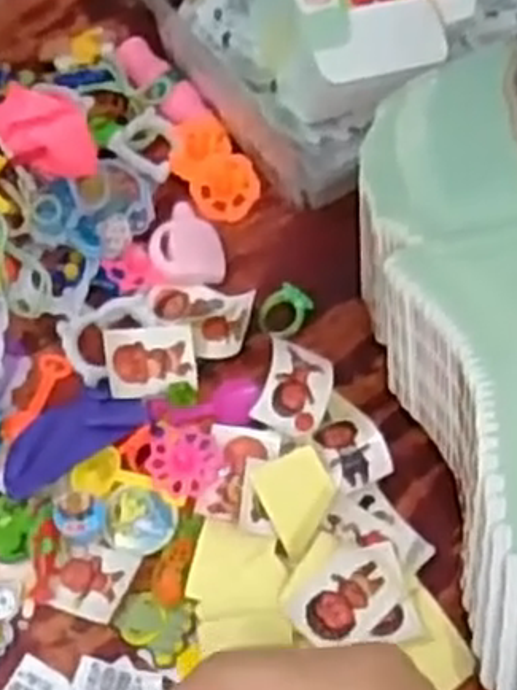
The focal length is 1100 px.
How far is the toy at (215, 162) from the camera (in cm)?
52.5
